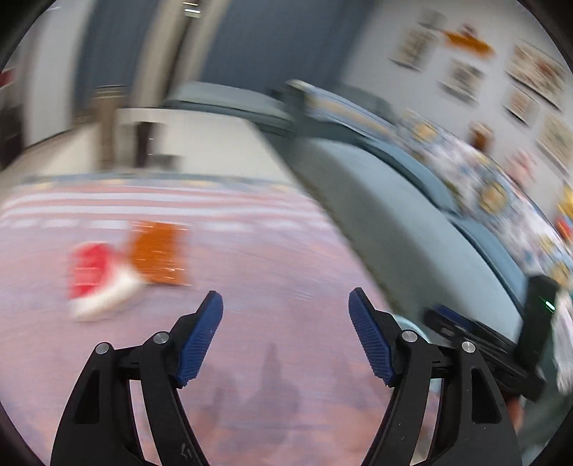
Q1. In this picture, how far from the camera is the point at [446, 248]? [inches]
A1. That's 22.7 inches.

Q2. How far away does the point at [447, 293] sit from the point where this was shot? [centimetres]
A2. Somewhere near 47.5 centimetres.

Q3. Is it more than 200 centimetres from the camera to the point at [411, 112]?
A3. no

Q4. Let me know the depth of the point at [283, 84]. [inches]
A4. 73.6 inches or so.

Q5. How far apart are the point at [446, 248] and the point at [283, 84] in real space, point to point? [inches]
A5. The distance is about 83.5 inches.

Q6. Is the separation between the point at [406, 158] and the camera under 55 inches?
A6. yes

